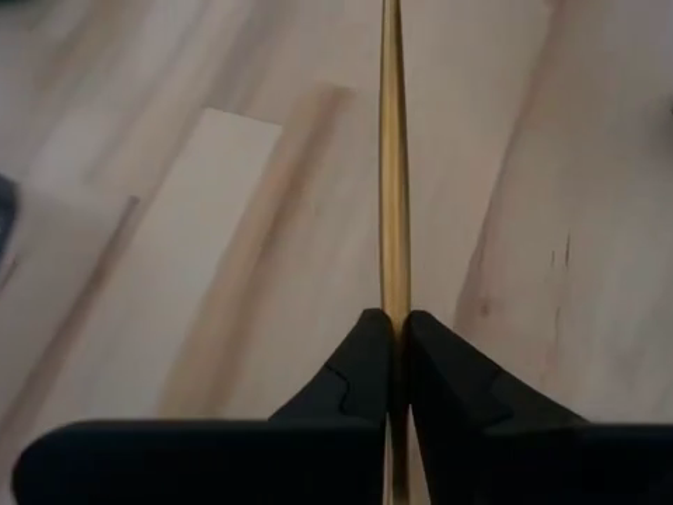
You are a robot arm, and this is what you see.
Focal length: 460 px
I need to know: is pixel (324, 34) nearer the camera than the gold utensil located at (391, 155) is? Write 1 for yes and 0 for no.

0

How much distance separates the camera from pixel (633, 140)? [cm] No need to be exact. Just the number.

17

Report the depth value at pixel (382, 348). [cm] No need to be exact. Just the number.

8

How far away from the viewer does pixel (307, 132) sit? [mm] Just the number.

196

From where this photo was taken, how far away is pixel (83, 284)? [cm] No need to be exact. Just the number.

19

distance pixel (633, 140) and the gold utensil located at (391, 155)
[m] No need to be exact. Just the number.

0.12

